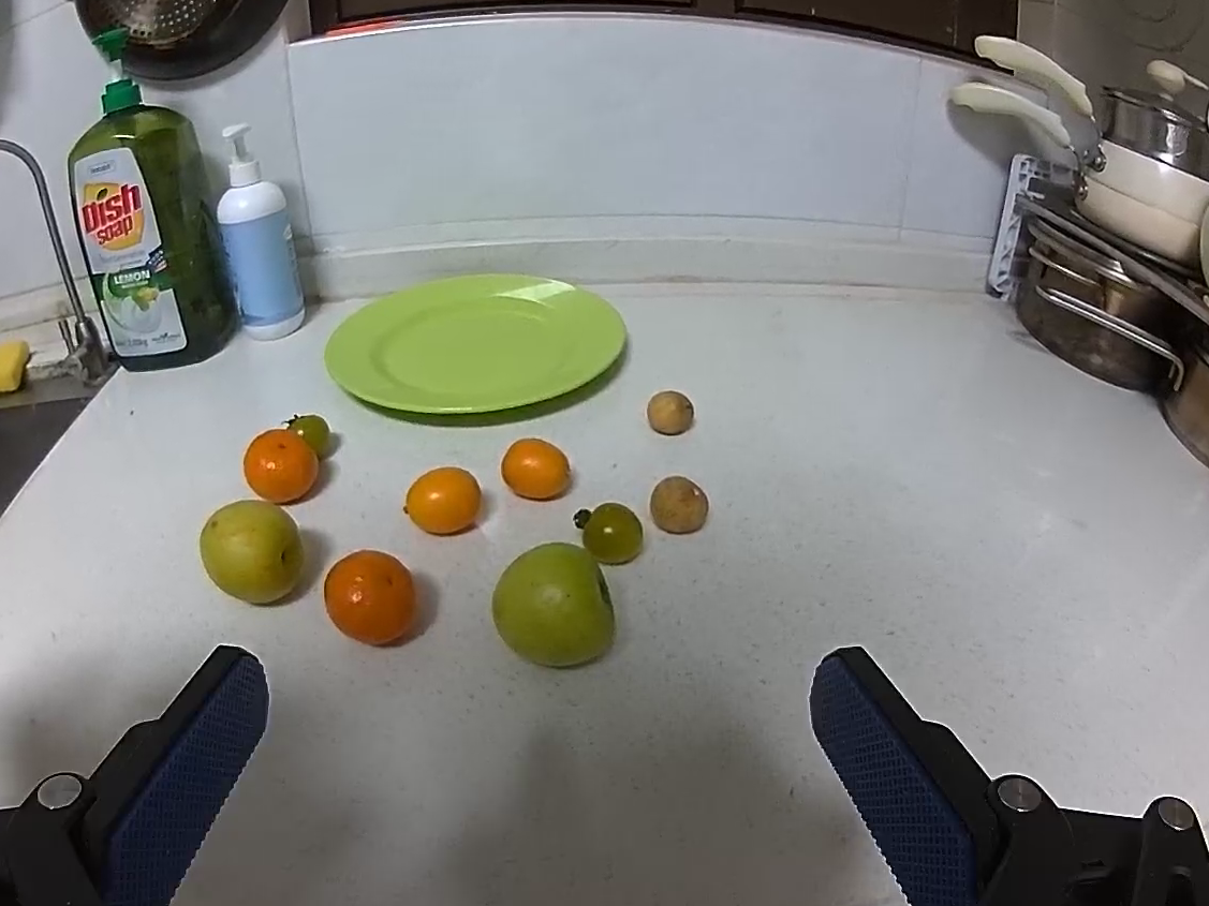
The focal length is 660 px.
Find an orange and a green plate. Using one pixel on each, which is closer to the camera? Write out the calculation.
Orange: at (366, 589), depth ≈ 26.4 cm
Green plate: at (490, 342), depth ≈ 50.1 cm
Depths: 26.4 < 50.1
Closer: orange
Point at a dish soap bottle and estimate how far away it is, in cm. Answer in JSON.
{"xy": [151, 255], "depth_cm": 44.7}
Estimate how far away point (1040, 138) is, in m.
0.515
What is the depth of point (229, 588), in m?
0.283
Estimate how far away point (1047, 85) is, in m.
0.452
